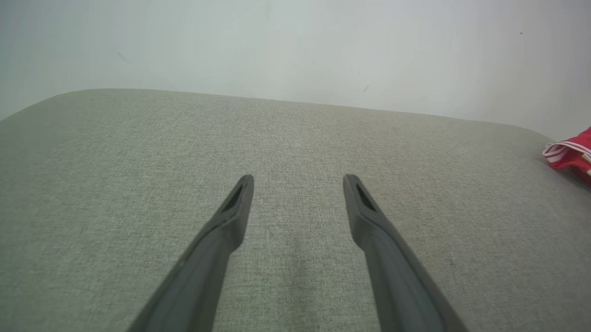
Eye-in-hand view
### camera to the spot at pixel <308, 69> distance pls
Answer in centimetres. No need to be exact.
Somewhere near 51 centimetres.

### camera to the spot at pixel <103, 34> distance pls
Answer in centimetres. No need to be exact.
Somewhere near 41 centimetres.

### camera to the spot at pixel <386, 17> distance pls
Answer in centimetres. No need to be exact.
Somewhere near 46 centimetres.

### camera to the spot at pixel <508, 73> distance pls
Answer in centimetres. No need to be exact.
Somewhere near 56 centimetres.

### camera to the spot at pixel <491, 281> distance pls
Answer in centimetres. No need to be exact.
Somewhere near 16 centimetres.

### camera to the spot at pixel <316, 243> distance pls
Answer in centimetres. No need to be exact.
Somewhere near 16 centimetres.

